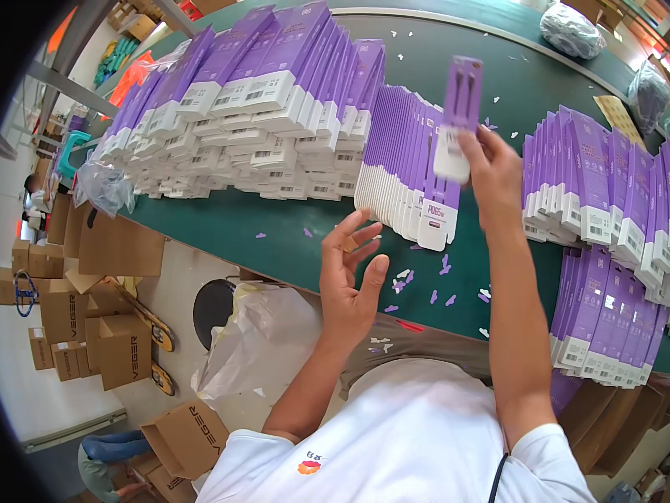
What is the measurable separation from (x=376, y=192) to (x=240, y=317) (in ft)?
1.16

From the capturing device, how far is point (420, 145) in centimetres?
36.7

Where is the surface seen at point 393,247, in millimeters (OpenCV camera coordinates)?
(93, -6, 399)

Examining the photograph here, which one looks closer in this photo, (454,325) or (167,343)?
(454,325)

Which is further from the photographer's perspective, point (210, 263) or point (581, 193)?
point (210, 263)

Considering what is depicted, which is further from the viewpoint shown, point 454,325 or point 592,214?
point 454,325

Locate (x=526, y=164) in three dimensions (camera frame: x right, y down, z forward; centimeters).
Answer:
(32.7, -16.1, 33.7)

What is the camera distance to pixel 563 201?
24.0 centimetres

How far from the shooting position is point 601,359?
0.21m

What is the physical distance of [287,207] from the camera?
0.46m

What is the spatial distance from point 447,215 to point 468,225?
0.04 metres

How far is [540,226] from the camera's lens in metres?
0.32

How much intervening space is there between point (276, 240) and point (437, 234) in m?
0.28

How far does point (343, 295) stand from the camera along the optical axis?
29.8cm

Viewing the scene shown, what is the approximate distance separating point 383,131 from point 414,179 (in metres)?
0.09

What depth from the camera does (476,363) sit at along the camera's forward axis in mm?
447

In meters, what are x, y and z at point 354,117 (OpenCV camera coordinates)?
(0.021, -0.184, 0.316)

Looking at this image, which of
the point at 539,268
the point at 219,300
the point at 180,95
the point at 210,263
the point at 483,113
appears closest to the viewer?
the point at 180,95

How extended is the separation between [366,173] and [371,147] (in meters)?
0.04

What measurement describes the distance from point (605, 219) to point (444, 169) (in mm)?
242

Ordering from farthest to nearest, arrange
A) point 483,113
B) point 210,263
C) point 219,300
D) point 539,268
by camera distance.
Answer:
point 210,263, point 219,300, point 483,113, point 539,268

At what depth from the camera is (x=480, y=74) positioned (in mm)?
271

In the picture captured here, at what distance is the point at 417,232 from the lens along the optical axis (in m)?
0.36
